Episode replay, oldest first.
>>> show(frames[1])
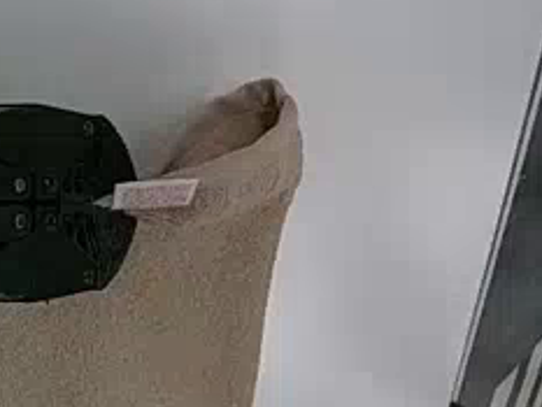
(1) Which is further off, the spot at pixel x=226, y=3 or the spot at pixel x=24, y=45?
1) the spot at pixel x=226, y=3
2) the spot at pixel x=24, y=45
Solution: 1
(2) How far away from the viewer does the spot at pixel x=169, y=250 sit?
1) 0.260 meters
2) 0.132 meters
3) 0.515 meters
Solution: 1
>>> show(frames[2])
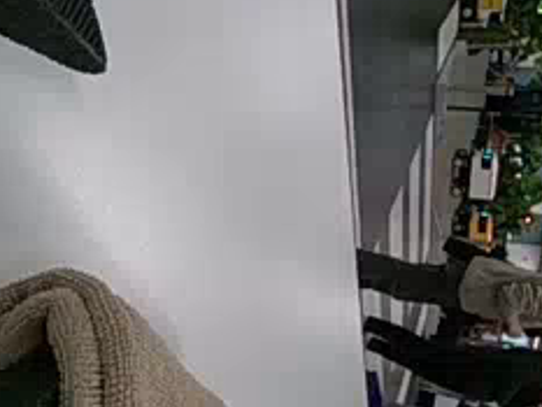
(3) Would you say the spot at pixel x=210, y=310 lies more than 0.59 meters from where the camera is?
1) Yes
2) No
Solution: 2
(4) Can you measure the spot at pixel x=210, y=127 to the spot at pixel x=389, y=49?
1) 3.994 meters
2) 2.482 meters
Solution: 1
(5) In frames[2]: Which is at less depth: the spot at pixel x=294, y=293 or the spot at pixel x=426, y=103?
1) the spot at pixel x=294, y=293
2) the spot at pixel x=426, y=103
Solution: 1
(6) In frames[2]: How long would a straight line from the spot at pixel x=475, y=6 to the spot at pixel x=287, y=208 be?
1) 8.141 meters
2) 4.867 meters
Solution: 1
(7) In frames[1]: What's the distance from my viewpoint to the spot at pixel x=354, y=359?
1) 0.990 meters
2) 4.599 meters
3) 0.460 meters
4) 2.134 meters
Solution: 3
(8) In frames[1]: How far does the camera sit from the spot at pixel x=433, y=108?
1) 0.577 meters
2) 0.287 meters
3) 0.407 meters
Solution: 3
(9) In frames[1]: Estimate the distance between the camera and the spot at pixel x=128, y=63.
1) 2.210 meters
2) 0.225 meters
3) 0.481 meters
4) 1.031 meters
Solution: 2
